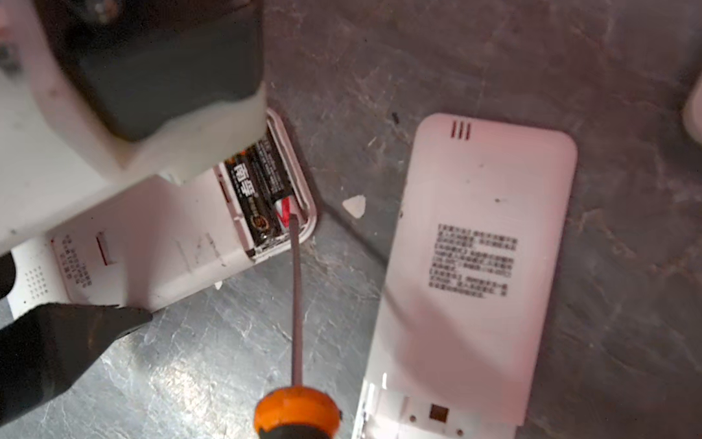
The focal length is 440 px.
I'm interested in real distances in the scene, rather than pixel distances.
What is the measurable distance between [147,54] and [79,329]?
0.268 feet

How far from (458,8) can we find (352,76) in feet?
0.151

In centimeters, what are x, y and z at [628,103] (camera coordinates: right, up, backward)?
(9.7, 3.7, -17.8)

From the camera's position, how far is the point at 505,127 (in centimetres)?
16.5

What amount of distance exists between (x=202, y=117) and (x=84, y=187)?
0.96 inches

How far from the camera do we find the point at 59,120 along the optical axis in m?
0.064

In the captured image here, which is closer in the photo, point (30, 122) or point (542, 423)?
point (30, 122)

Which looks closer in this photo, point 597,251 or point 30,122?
point 30,122

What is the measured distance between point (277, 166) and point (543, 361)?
0.120 meters

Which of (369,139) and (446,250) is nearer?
(446,250)

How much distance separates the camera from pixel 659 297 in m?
0.169

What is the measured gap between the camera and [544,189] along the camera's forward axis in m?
0.158

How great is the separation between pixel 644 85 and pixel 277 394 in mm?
167

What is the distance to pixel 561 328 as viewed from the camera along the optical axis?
168mm

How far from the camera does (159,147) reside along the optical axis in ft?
0.252

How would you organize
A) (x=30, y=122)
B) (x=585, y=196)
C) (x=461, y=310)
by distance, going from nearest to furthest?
(x=30, y=122), (x=461, y=310), (x=585, y=196)

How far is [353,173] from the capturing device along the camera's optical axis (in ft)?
0.585

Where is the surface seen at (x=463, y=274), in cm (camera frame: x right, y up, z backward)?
(3.6, -1.8, -15.5)

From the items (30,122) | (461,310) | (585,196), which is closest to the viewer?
(30,122)

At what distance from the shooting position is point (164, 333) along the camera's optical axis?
173mm

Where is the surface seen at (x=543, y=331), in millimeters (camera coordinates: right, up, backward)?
(68, -39, -168)

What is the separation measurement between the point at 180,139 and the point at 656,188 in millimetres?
167

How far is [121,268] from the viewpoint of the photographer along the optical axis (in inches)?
6.33
